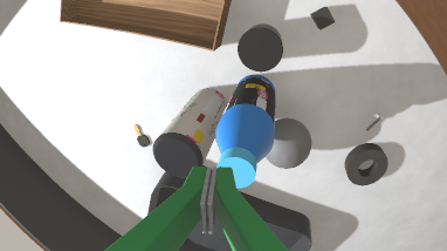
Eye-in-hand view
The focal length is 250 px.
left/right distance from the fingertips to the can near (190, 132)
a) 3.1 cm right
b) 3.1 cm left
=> b) 3.1 cm left
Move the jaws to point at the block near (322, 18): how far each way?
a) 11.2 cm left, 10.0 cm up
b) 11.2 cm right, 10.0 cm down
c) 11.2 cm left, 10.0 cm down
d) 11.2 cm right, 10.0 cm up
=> d) 11.2 cm right, 10.0 cm up
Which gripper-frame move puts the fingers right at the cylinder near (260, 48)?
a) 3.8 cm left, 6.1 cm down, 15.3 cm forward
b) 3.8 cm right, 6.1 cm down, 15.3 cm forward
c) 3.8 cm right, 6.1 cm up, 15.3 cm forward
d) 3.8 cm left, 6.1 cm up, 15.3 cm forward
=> c) 3.8 cm right, 6.1 cm up, 15.3 cm forward
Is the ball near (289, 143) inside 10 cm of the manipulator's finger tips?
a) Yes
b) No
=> b) No
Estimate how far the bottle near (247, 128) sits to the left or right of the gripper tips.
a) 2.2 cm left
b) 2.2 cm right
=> b) 2.2 cm right
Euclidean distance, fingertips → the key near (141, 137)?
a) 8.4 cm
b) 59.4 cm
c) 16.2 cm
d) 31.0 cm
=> d) 31.0 cm
